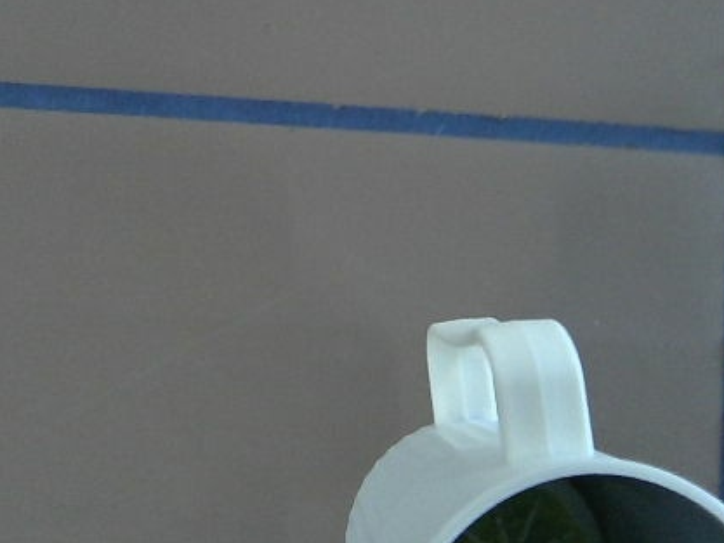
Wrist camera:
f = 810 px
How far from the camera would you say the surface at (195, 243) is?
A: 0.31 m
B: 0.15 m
A

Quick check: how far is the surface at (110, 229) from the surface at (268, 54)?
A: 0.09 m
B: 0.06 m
A

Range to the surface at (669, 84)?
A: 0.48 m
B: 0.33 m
B

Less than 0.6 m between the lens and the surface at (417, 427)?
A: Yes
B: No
A

